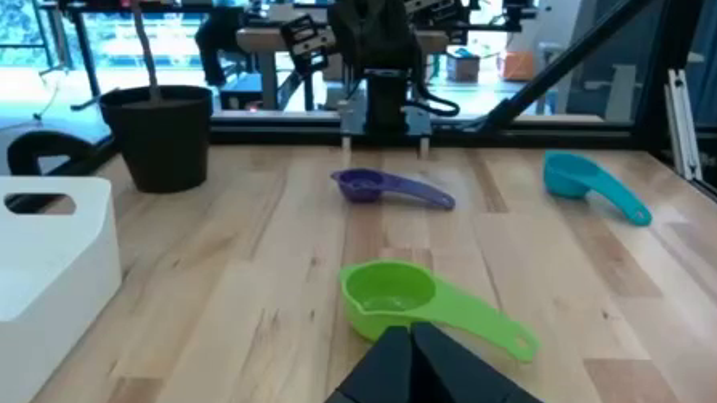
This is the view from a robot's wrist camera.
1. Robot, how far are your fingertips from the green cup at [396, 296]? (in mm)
The green cup lies roughly 279 millimeters from the fingertips.
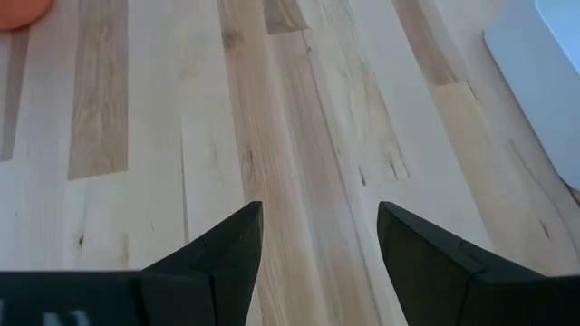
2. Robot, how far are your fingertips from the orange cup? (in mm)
The orange cup lies roughly 340 millimeters from the fingertips.
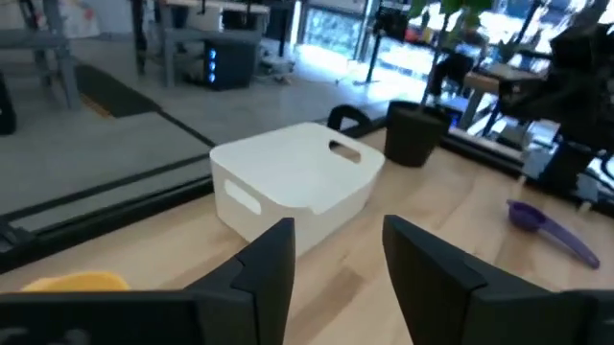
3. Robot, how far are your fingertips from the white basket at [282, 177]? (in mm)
The white basket lies roughly 362 millimeters from the fingertips.
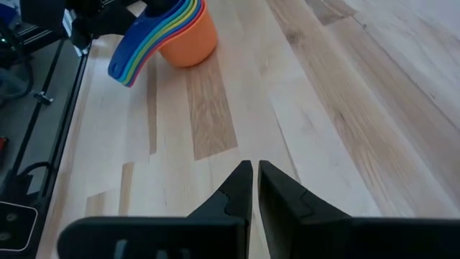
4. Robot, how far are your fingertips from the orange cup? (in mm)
The orange cup lies roughly 221 millimeters from the fingertips.
